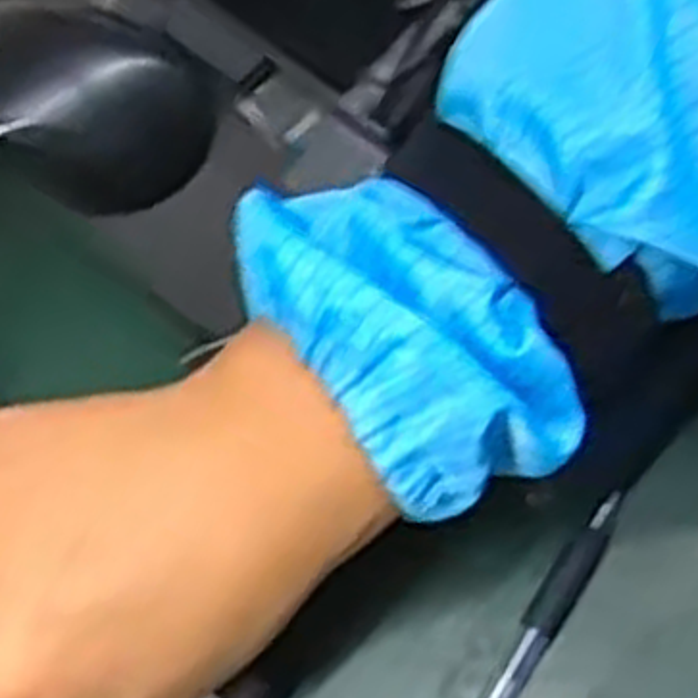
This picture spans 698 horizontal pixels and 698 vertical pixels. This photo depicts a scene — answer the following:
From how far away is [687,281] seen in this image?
0.370 meters

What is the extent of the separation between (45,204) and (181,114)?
0.053m

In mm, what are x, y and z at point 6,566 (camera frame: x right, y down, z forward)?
(-83, 53, 351)

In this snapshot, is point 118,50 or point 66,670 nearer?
point 66,670

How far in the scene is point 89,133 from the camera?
46.3cm

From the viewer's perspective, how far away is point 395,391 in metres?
0.347

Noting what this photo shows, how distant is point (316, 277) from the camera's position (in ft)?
1.132

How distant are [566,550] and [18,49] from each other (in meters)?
0.230

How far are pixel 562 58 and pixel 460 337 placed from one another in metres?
0.074

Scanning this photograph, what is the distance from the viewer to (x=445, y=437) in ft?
1.147

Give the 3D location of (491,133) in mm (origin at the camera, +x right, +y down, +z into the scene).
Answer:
(36, -54, 363)

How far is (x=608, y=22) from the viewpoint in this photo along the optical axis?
35.2cm

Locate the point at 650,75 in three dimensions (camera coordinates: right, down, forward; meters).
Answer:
(0.072, -0.065, 0.340)

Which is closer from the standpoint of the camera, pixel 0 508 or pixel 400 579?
pixel 0 508

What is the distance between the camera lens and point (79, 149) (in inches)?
18.19

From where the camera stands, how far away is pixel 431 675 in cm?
42.6

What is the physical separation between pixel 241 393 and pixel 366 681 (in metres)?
0.117

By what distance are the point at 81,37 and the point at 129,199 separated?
0.171 feet

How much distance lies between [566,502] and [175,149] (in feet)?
0.550

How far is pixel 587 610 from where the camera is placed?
0.425m
